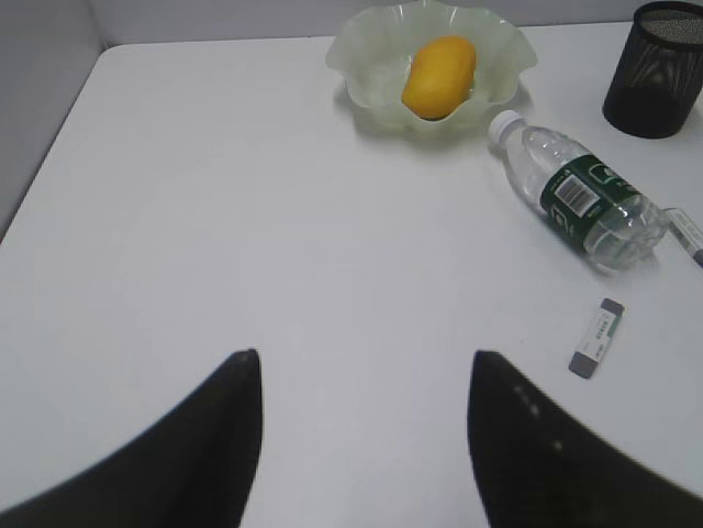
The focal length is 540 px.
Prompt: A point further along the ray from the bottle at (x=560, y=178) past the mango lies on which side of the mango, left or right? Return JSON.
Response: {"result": "left"}

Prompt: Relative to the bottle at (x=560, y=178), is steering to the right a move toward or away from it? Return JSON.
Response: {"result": "toward"}

